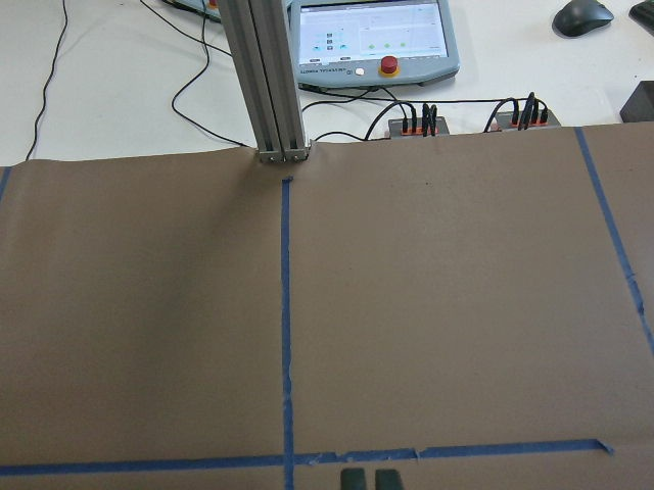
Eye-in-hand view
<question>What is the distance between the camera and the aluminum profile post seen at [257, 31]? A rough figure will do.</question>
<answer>about 474 millimetres</answer>
